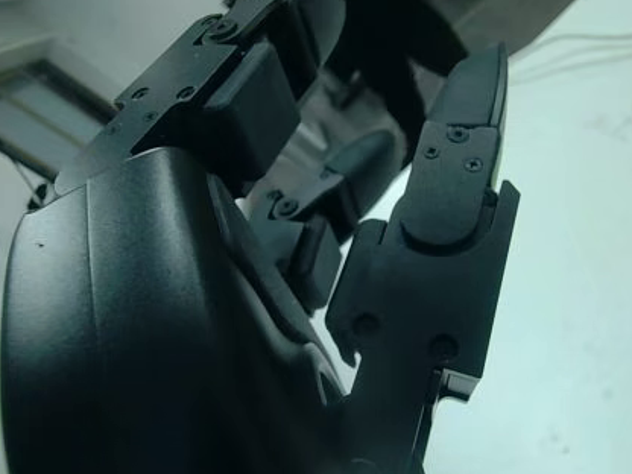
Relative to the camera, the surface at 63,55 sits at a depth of 334.7 cm.
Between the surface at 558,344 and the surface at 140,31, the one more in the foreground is the surface at 558,344.
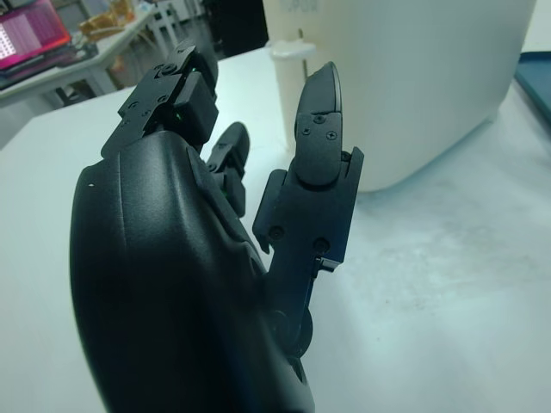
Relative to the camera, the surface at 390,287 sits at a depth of 18.3 cm.
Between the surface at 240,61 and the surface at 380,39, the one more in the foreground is the surface at 380,39.
